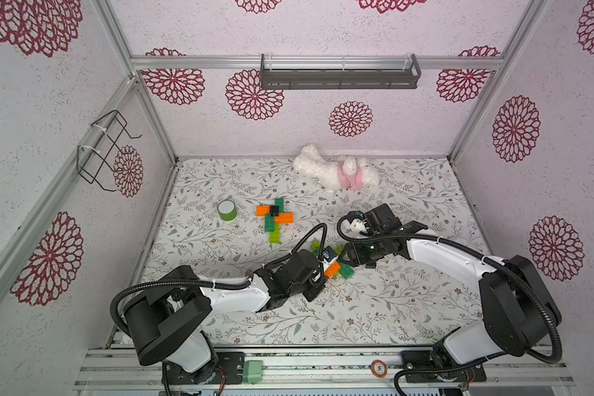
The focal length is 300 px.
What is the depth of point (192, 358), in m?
0.593
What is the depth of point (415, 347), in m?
0.794
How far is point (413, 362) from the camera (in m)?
0.756
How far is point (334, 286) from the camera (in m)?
0.896
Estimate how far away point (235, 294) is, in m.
0.536
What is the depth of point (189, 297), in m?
0.490
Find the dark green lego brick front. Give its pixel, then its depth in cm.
(269, 219), 100.9 cm
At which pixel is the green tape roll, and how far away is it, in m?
(227, 211), 1.004 m
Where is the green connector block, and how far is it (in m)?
(252, 368), 0.737 m
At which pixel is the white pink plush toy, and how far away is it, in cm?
(349, 172), 101.7 cm
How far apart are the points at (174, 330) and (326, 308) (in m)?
0.516
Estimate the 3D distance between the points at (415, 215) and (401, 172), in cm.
21.1
